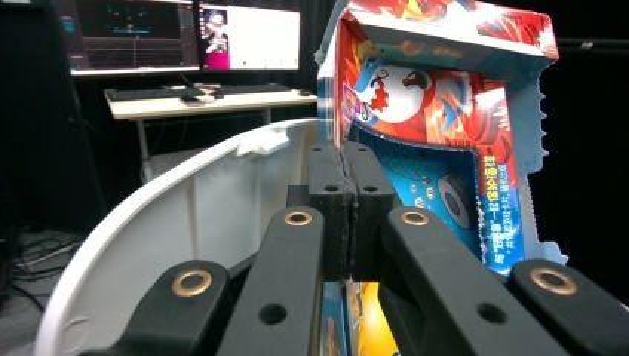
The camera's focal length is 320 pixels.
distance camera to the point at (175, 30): 169.5 cm
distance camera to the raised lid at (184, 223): 9.9 cm
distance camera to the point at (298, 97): 186.3 cm
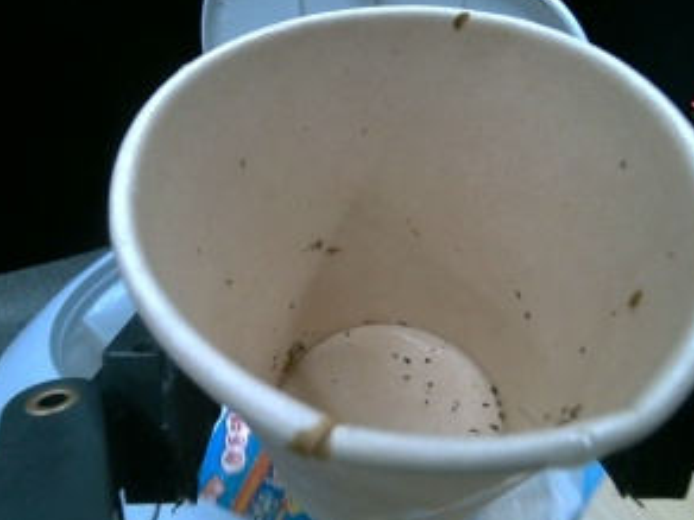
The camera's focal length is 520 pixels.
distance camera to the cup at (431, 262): 14.6 cm
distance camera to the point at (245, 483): 21.7 cm
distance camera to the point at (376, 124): 11.0 cm
